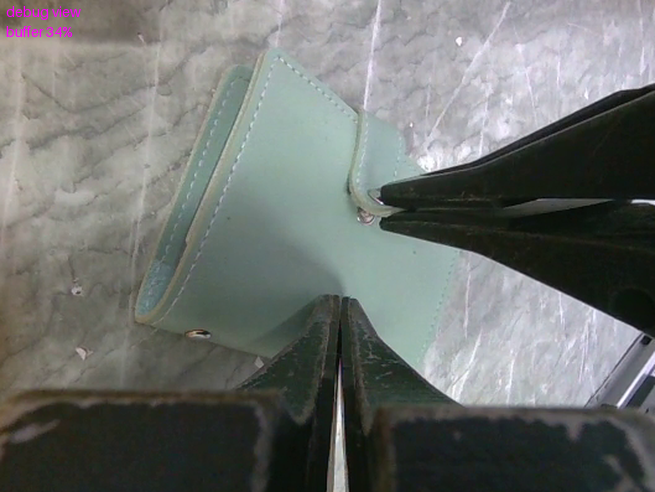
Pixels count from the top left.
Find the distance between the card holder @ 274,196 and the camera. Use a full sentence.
Measured from the camera, the card holder @ 274,196 is 13.1 centimetres away.
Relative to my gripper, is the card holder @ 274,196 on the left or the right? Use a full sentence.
Aligning the TCP with the card holder @ 274,196 requires a shift to the left.
